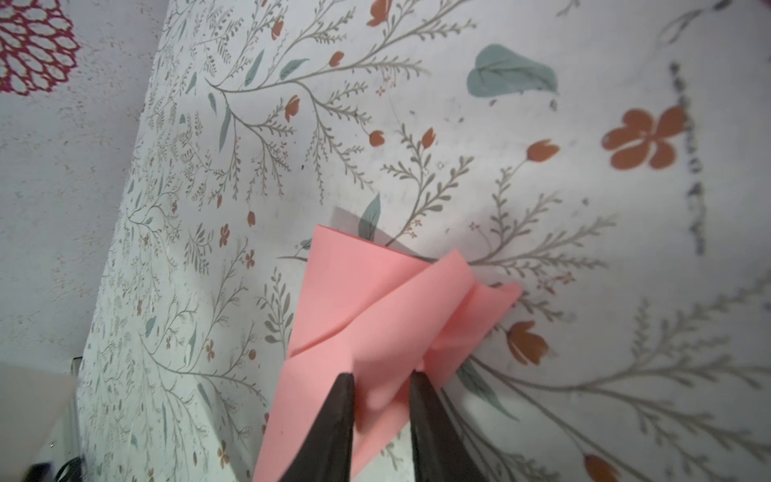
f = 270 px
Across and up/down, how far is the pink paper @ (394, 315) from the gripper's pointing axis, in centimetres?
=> Move 0.5 centimetres to the right and 2.1 centimetres up.
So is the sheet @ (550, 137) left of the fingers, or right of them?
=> right
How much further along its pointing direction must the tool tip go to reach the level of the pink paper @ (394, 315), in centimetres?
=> 1.1 centimetres from the fingertips.
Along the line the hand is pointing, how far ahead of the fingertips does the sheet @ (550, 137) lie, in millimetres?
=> Something like 25 millimetres.
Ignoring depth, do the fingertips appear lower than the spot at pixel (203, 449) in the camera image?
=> No.
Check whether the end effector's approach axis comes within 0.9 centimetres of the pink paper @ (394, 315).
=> No.
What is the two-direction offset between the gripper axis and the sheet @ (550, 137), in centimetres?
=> To line the gripper up with the sheet @ (550, 137) in its own frame, it should move 5.3 centimetres to the right and 7.5 centimetres up.
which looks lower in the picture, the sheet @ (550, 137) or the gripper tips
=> The gripper tips are lower in the picture.
